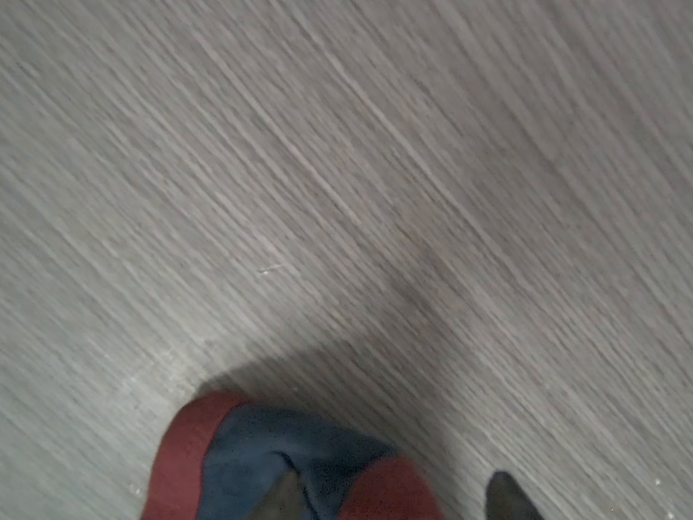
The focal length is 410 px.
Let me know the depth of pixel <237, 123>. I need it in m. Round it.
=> It's 0.12 m away.
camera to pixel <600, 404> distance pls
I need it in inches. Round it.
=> Pixel <600, 404> sits about 5 in away.
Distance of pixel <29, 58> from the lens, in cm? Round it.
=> Around 12 cm.
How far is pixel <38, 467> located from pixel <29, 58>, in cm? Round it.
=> I get 12 cm.
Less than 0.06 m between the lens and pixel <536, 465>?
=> no
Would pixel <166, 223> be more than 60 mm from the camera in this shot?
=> yes
